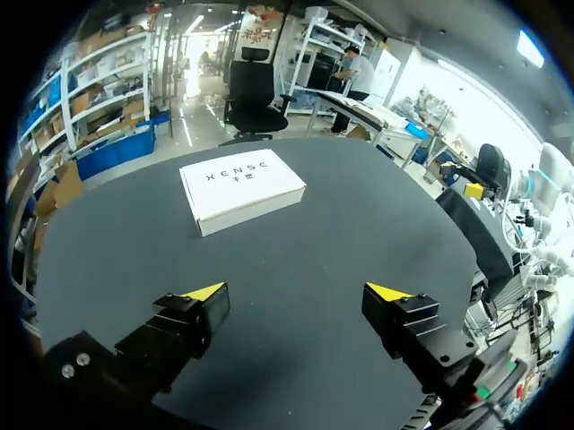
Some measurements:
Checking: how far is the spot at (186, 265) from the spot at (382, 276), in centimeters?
32.1 cm
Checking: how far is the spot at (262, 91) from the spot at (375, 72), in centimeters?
263.4 cm
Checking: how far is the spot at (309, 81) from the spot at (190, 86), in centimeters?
216.9 cm
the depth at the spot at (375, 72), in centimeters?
249.7 cm
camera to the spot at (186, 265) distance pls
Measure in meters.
0.234 m
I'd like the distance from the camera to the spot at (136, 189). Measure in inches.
11.4 in
